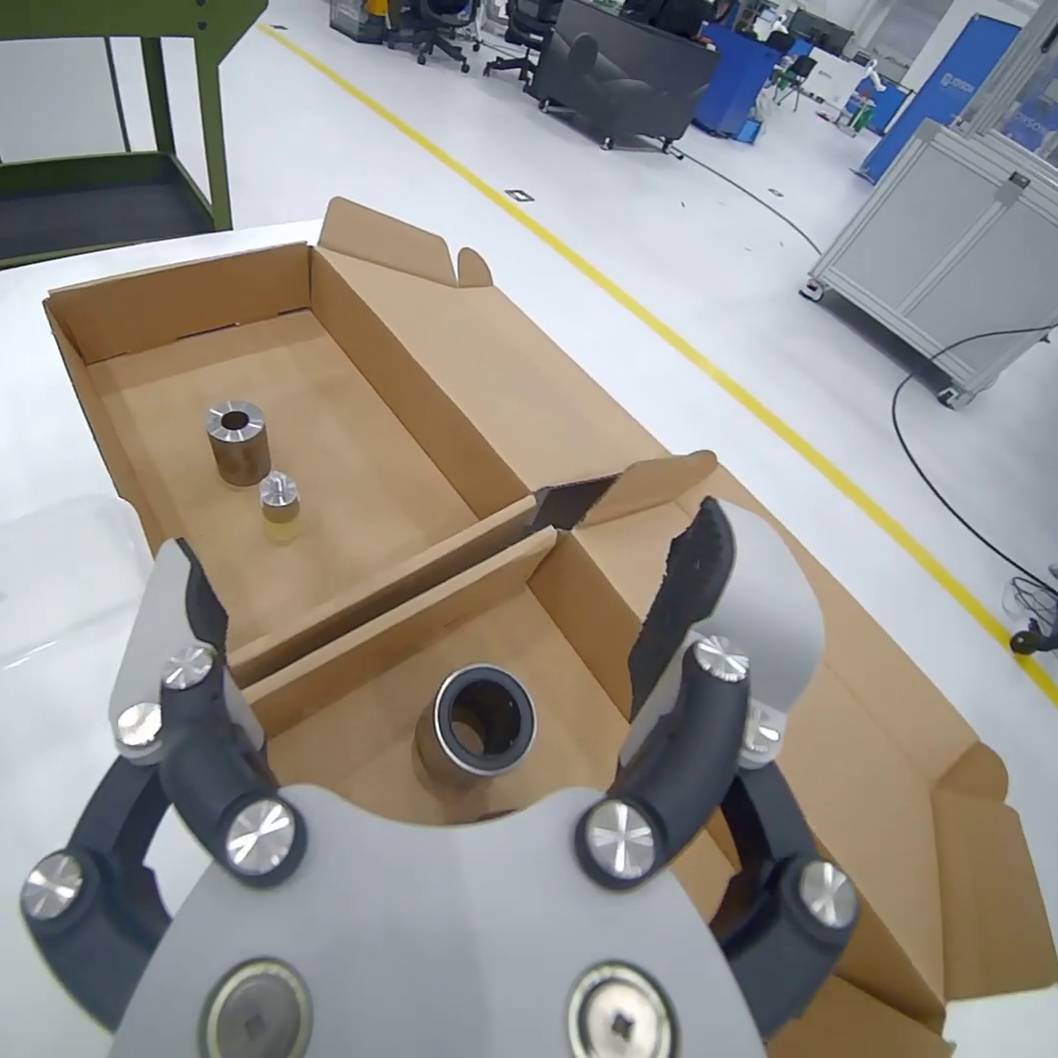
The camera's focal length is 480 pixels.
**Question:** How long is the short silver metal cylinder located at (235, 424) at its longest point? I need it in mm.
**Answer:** About 61 millimeters.

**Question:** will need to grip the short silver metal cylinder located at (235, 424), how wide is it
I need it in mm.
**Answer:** About 37 millimeters.

